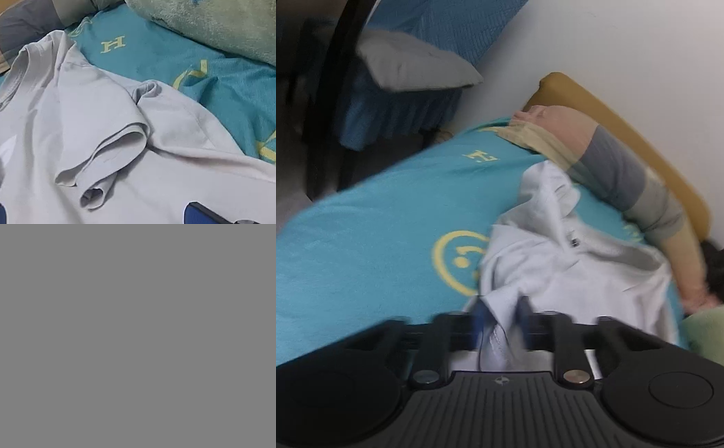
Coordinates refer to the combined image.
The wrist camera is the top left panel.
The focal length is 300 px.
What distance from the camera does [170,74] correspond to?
1.098ft

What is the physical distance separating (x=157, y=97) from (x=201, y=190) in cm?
9.8

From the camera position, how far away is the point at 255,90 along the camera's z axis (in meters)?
0.27

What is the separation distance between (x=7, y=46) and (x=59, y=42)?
0.27m

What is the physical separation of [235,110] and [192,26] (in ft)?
0.42

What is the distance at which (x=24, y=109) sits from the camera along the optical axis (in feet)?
1.27

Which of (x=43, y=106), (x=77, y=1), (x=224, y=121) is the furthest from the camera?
(x=77, y=1)

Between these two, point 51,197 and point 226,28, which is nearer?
point 51,197

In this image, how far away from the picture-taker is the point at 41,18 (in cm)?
64.8

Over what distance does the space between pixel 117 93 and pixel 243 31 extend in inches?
5.09

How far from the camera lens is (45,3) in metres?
0.65

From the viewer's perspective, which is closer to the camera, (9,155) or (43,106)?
(9,155)

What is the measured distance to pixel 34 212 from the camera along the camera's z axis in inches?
7.89

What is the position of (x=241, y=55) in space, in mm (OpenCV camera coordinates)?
(108, -59, 300)

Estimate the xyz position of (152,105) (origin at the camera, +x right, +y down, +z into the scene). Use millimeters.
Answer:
(11, -5, 243)

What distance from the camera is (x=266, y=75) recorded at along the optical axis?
272mm

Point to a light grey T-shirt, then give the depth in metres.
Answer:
[74,141], 0.258 metres

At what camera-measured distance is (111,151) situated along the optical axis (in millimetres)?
219
